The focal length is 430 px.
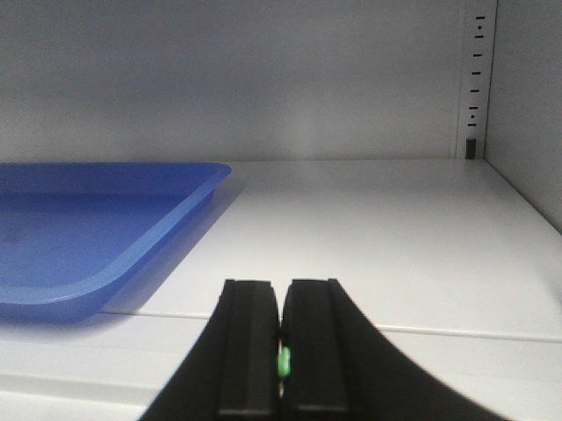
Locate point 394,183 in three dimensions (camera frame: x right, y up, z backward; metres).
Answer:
(0.122, 0.012, -0.464)

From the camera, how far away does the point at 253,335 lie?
9.2 centimetres

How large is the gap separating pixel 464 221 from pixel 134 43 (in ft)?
1.517

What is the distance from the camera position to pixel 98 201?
44.8 centimetres

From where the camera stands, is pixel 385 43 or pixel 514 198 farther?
pixel 385 43

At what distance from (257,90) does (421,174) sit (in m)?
0.232

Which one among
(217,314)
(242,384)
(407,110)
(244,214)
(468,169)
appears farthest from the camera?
(407,110)

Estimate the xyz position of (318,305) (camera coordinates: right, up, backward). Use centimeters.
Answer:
(0.9, -2.7, -10.6)

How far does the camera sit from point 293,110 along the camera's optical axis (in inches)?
22.31

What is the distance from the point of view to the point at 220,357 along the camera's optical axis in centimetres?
8.3

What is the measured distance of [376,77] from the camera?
537 millimetres

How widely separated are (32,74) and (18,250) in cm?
37.5

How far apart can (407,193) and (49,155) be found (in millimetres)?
519

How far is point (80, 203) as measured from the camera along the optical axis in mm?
442

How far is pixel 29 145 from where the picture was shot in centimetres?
65.1

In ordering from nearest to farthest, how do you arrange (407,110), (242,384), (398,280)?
(242,384)
(398,280)
(407,110)

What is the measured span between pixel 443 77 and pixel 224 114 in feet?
0.915

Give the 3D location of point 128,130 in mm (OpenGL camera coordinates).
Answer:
(-213, 91, -616)

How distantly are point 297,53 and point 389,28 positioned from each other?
0.370 ft

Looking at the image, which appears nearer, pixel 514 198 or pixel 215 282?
pixel 215 282

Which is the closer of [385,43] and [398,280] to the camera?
[398,280]

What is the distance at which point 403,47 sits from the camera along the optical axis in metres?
0.521

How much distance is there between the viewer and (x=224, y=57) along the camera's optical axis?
0.562 m
